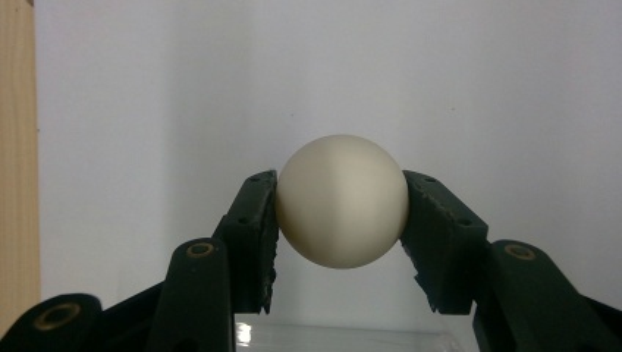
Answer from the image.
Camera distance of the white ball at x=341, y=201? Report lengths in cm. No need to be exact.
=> 7 centimetres.
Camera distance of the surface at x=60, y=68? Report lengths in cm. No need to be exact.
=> 29 centimetres.
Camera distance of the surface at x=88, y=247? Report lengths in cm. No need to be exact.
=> 30 centimetres.
